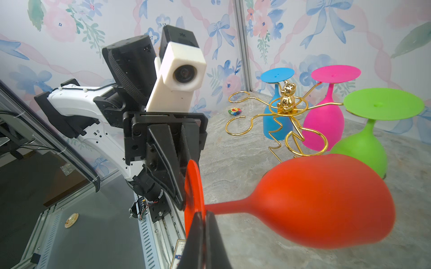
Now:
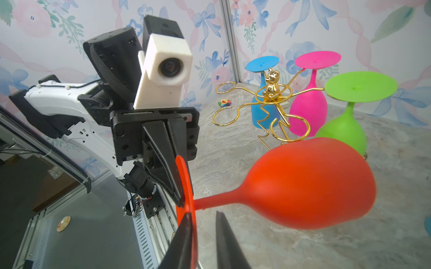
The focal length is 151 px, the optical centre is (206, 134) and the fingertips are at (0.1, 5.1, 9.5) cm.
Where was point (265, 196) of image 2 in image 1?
[274, 209]
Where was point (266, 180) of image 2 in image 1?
[276, 193]
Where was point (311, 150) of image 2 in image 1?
[325, 166]
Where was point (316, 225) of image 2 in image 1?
[328, 245]
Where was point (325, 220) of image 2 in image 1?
[338, 241]
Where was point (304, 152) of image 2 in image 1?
[318, 167]
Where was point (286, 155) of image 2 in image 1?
[299, 169]
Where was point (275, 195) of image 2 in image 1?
[285, 210]
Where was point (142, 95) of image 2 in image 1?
[155, 99]
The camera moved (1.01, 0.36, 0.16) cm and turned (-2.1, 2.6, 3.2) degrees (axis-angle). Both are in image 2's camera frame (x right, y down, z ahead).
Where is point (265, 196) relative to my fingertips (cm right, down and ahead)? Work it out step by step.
Same point in image 1: (274, 209)
Lens distortion: small
With the camera's turn undone = (274, 209) rotated by (2.1, -2.6, -3.2) degrees = (269, 197)
Parallax in x = 269 - 265 = 4 px, too small to triangulate
Estimated depth: about 12.4 cm
Right of the camera: about 4.9 cm
Down from the camera: about 4.8 cm
Offset = (right, down, depth) - fingertips = (4.9, 4.8, 12.4) - (0.1, 5.1, 9.5) = (4.8, -0.3, 2.9) cm
Between the fingers? no
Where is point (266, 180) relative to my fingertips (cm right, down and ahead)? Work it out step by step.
Same point in image 1: (276, 193)
Lens distortion: small
With the camera's turn undone = (276, 193) rotated by (2.1, -2.6, -3.2) degrees = (270, 182)
Parallax in x = 270 - 266 = 4 px, too small to triangulate
Estimated depth: about 12.5 cm
Right of the camera: about 5.0 cm
Down from the camera: about 3.5 cm
Offset = (right, down, depth) - fingertips = (5.0, 3.5, 12.5) - (0.1, 5.1, 9.5) = (4.9, -1.6, 3.0) cm
Between the fingers? no
